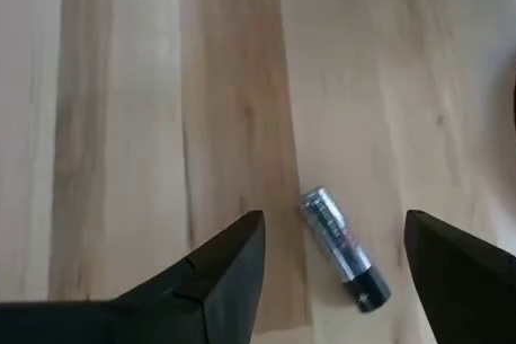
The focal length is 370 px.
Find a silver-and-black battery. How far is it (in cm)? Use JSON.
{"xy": [362, 280], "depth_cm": 13.6}
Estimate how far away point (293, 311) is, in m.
0.138
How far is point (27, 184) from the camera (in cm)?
12.5
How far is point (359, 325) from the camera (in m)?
0.143
